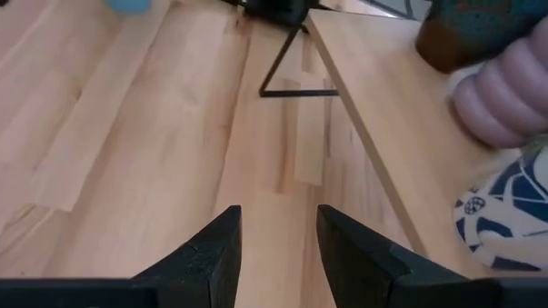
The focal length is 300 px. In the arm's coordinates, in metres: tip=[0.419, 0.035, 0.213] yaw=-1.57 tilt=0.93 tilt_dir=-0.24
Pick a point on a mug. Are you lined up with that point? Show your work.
Mug: at (500, 216)
Where the gripper would land, going straight down: (197, 292)
Gap right in the image ≈ 0.179 m
Gap up in the image ≈ 0.035 m
Image right, in the arm's axes = (cos(yaw), sin(yaw)) = (cos(-1.57), sin(-1.57)) = (0.001, -1.000)
Image up, in the arm's axes = (-sin(yaw), cos(yaw)) = (1.000, 0.001)
Move = gap right × image right + gap up × image up = 0.179 × (0.001, -1.000) + 0.035 × (1.000, 0.001) = (0.035, -0.179) m
New position = tip + move = (0.419, 0.035) + (0.035, -0.179) = (0.454, -0.144) m
Distance to move = √(0.035² + (-0.179)²) = 0.182 m
Lined up (within 0.02 m)? 0.182 ≥ 0.02, so no
